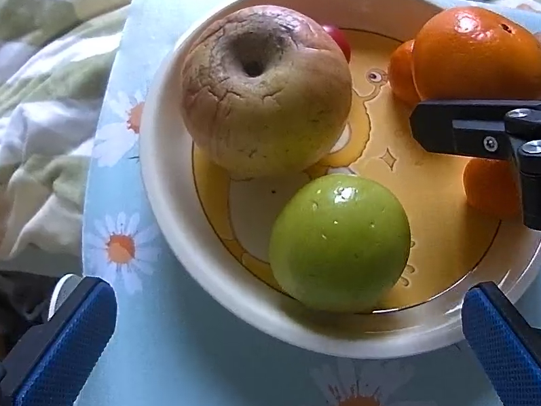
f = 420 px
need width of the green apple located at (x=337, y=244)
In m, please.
~0.048 m
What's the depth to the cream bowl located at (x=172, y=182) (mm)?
~169 mm
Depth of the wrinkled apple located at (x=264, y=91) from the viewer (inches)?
~5.8 in
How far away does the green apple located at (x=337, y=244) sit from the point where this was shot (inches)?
~5.3 in
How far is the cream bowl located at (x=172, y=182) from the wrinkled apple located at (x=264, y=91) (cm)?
~5.7 cm
